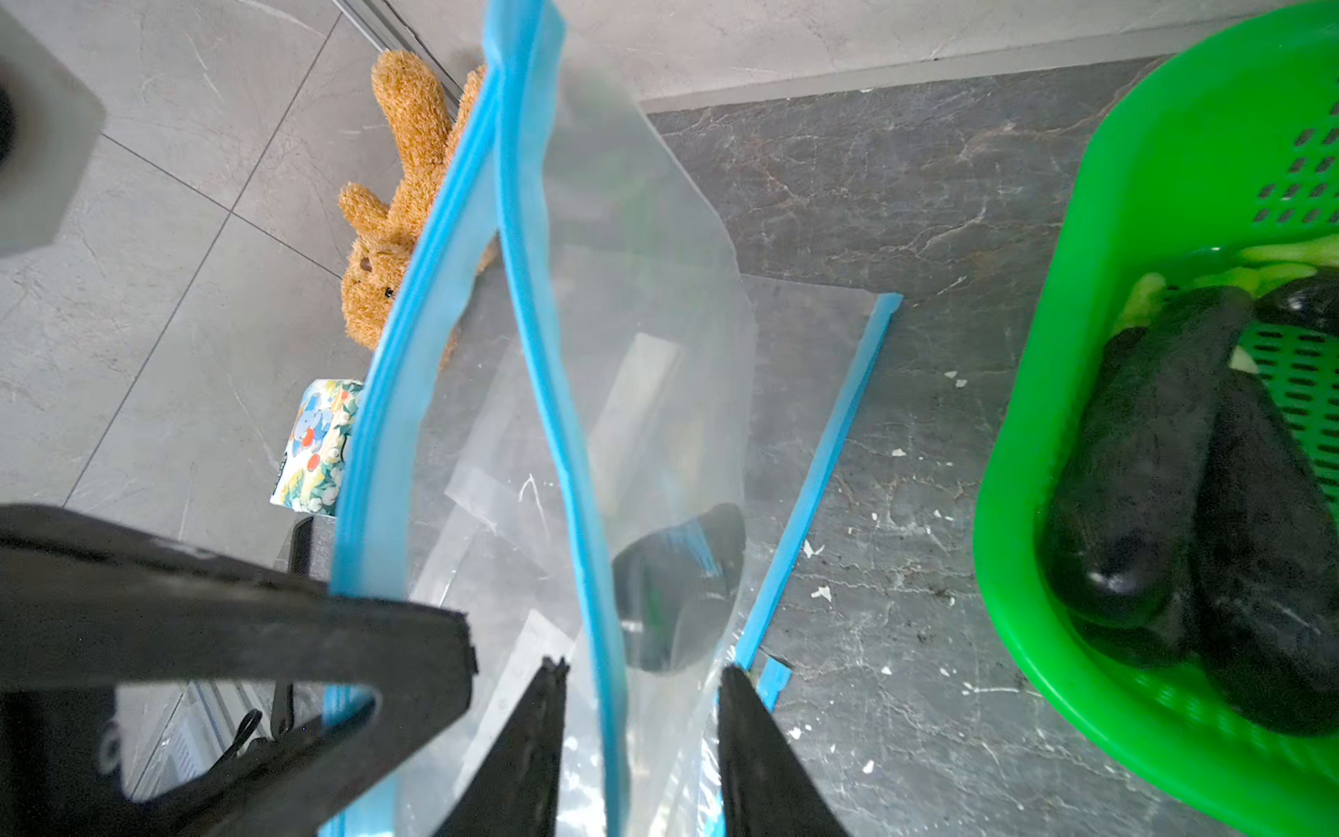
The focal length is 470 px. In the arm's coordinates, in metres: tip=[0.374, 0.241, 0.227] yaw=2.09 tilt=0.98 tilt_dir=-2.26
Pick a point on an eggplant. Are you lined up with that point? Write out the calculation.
Eggplant: pixel (1118, 530)
Spot straight below the gripper: (648, 686)
Gap right in the picture: about 0.122 m
Gap up in the picture: about 0.044 m
Picture right, in the arm's axes = (cos(yaw), sin(yaw)) = (cos(2.09), sin(2.09)) = (-0.496, 0.868)
Picture up, in the arm's axes = (-sin(yaw), cos(yaw)) = (-0.868, -0.496)
Move = gap right * picture right + gap up * picture up = 0.122 * (-0.496, 0.868) + 0.044 * (-0.868, -0.496) = (-0.099, 0.084) m
Target = tip + move = (0.374, 0.241) + (-0.099, 0.084) = (0.275, 0.325) m
Distance to move = sqrt((-0.099)^2 + 0.084^2) = 0.130 m
Lined up (within 0.02 m)? 0.130 >= 0.02, so no
